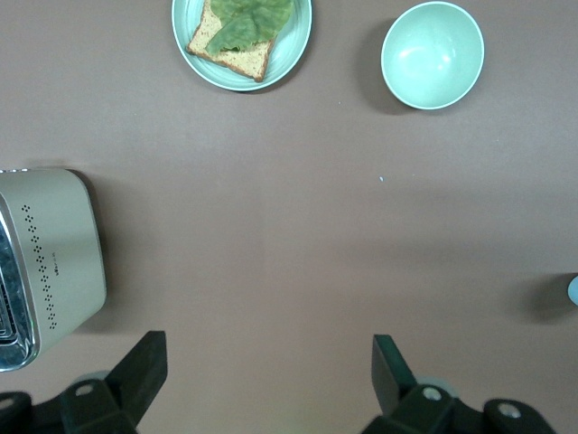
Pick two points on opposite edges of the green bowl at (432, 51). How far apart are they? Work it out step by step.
Actual size ≈ 13.3 cm
Edges: (381, 55), (483, 55)
Size in the image = 483 - 381 = 102 px
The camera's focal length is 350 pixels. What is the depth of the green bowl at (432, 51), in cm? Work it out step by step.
Distance = focal length · actual size / size in the image = 350 · 13.3 / 102 = 45.6 cm
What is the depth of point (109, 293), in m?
0.603
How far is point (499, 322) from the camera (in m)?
0.585
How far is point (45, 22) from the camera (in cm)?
52.1
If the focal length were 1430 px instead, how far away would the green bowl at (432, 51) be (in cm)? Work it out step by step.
Distance = focal length · actual size / size in the image = 1430 · 13.3 / 102 = 186.5 cm
